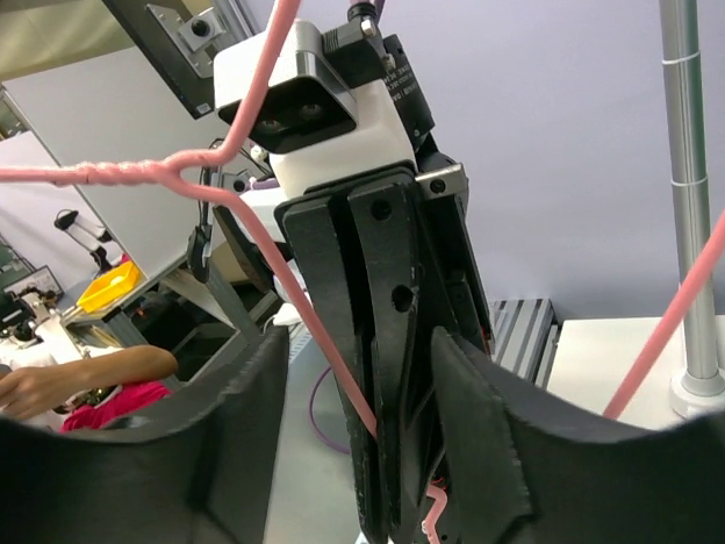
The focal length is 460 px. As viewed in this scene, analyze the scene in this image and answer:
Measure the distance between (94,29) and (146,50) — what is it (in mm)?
3594

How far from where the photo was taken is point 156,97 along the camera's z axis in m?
2.278

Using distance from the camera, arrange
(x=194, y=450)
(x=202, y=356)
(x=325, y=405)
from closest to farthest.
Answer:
(x=194, y=450)
(x=325, y=405)
(x=202, y=356)

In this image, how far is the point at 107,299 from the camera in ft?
7.356

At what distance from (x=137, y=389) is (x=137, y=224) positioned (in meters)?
1.514

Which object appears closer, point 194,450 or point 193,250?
point 194,450

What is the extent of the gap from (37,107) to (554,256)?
2.176 meters

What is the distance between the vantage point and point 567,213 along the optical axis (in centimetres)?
61.7

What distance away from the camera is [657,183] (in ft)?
1.773

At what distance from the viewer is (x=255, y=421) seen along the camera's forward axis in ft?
0.311

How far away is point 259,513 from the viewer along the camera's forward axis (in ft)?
0.324

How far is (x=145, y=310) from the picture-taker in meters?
2.813

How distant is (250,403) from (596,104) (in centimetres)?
56.7

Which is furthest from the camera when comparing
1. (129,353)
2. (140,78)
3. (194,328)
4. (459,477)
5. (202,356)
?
(194,328)

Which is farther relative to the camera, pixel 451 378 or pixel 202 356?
pixel 202 356

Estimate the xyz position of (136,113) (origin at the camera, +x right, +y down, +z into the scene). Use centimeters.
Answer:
(-109.9, -77.1, 221.0)

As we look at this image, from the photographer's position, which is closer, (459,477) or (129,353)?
(459,477)

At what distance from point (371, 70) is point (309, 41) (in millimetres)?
25

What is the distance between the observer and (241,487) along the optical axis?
0.084m

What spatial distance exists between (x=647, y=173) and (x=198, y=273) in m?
0.693

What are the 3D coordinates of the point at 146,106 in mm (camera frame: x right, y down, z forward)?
(-1065, -818, 2244)

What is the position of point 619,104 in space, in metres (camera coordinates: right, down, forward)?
(0.293, -0.191, 0.512)

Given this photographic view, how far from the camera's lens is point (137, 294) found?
7.353 ft
